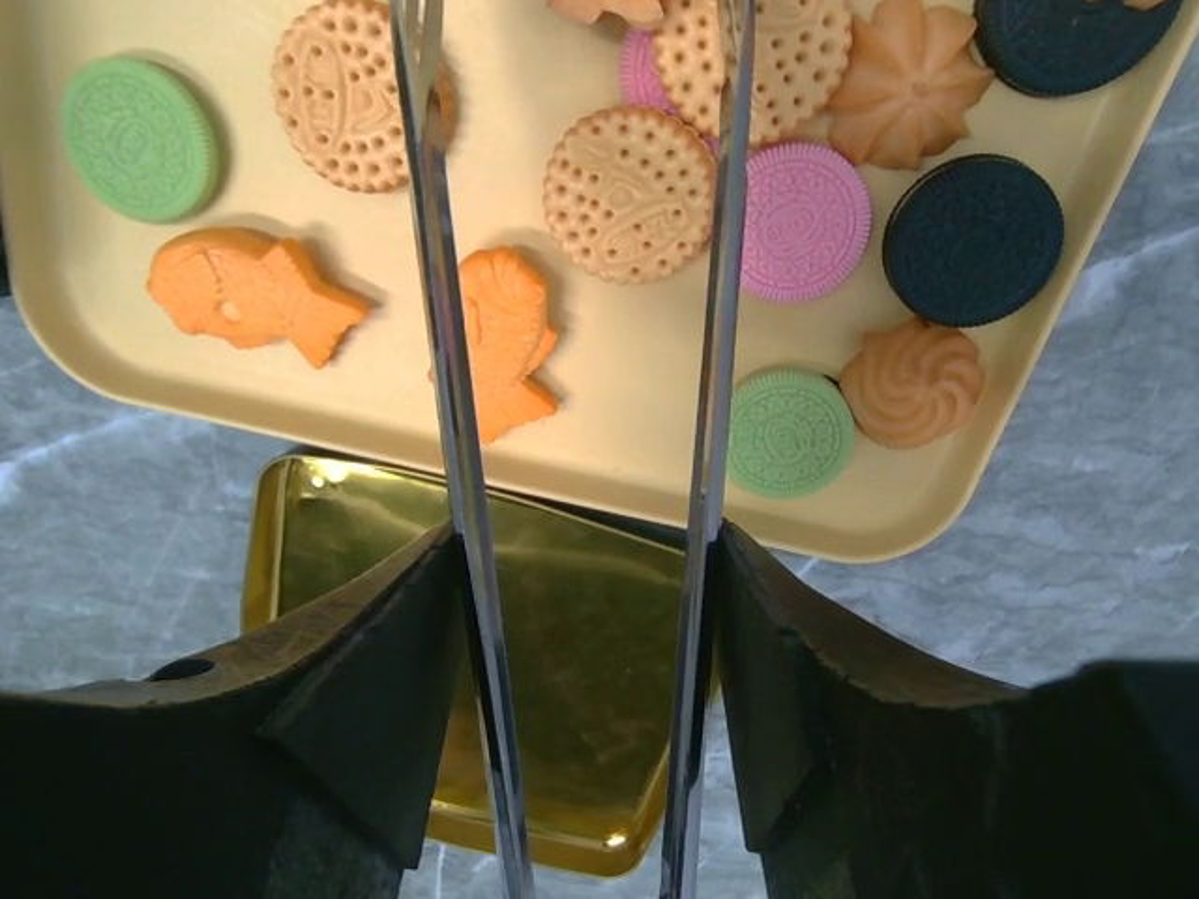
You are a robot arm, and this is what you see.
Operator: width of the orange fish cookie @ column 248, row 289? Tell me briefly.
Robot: Approximately 36 millimetres.
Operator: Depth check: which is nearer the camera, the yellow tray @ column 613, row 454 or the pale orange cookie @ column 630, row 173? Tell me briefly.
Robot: The pale orange cookie is in front.
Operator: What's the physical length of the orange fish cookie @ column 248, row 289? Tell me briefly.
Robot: It comes to about 62 millimetres.
